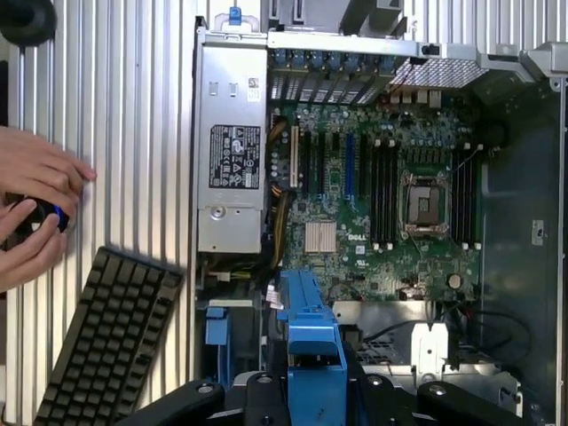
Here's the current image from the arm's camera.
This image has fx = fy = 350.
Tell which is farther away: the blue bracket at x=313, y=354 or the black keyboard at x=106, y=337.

black keyboard

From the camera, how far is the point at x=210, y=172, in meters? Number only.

0.350

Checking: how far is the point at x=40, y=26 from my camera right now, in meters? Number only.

0.492

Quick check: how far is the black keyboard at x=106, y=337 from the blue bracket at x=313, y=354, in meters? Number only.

0.451

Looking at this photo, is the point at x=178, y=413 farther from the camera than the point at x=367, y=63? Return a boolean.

False

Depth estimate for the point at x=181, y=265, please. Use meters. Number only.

0.512

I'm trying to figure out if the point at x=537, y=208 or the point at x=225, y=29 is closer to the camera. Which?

point at x=225, y=29

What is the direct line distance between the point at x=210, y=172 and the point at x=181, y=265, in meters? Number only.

0.214

